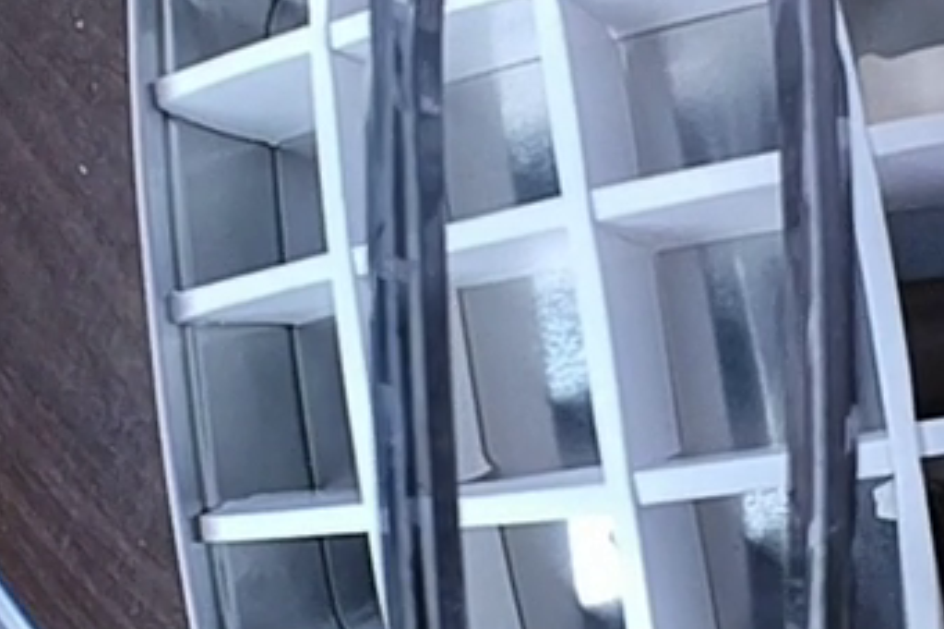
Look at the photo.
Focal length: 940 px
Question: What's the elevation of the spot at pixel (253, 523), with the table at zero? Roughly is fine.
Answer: 2 inches

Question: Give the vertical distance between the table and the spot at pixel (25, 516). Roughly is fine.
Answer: 0 inches

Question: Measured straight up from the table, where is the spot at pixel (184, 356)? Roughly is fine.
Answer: 2 inches

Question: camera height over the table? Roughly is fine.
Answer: 8 inches

